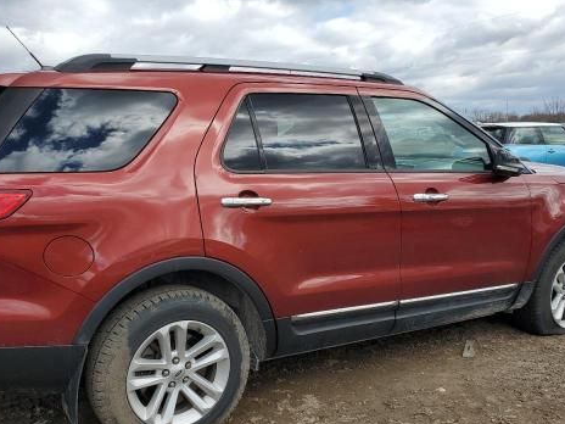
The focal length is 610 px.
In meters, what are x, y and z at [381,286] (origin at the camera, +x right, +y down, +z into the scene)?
(0.55, 0.42, 3.42)

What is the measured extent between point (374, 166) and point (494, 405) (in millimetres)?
1451

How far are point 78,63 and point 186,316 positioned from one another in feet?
4.17

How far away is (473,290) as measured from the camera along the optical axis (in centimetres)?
386

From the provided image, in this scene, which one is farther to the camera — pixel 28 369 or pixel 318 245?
pixel 318 245

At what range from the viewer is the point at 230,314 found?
9.60ft

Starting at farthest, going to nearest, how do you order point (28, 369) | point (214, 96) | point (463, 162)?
point (463, 162) → point (214, 96) → point (28, 369)

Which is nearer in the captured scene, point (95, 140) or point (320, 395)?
point (95, 140)

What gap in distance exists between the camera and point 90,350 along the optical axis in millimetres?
2669

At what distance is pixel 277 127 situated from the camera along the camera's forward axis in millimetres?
3188

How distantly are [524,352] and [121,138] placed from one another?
9.68ft

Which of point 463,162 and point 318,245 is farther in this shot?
point 463,162

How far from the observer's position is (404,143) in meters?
3.67

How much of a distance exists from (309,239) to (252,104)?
0.75m

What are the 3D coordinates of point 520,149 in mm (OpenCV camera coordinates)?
(4851, -1274, 12694)

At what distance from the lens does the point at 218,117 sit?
300 centimetres

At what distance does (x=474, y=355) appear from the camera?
159 inches

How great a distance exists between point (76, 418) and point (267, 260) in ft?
3.73

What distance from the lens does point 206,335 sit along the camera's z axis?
2868mm

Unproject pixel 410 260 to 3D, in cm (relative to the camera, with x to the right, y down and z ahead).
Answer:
(74, 28, 354)

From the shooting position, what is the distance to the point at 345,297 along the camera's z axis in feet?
10.8

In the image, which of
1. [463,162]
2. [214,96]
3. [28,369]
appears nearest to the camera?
[28,369]

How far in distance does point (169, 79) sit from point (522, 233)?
2.51 meters
